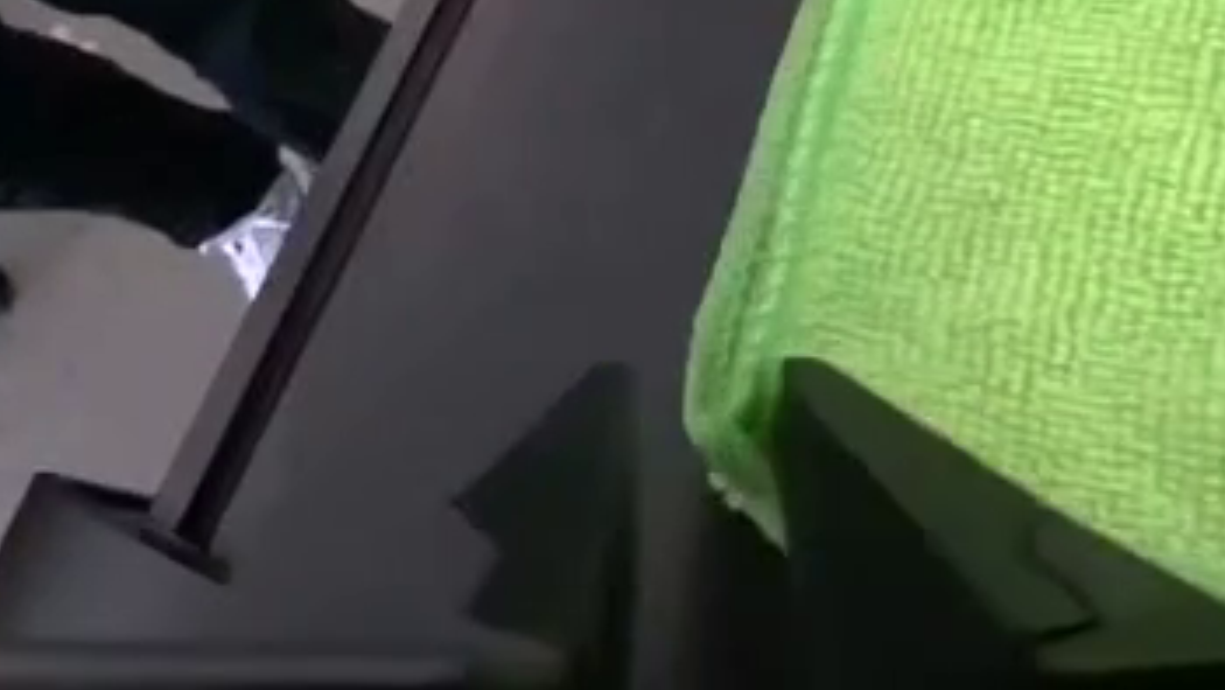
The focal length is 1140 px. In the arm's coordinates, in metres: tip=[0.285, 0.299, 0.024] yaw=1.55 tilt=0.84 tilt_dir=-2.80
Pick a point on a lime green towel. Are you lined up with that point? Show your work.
Lime green towel: pixel (1223, 204)
Where the gripper would land if it went straight down: (762, 454)
Gap right in the picture ≈ 0.053 m
Gap up in the picture ≈ 0.023 m
Picture right, in the arm's axes = (cos(yaw), sin(yaw)) = (cos(1.55), sin(1.55)) = (0.021, 1.000)
Picture up, in the arm's axes = (-sin(yaw), cos(yaw)) = (-1.000, 0.021)
Move = gap right × picture right + gap up × picture up = 0.053 × (0.021, 1.000) + 0.023 × (-1.000, 0.021) = (-0.022, 0.053) m
Goal = tip + move = (0.285, 0.299) + (-0.022, 0.053) = (0.263, 0.352) m
Distance to move = √((-0.022)² + 0.053²) = 0.057 m
Lined up (within 0.02 m)? 0.057 ≥ 0.02, so no
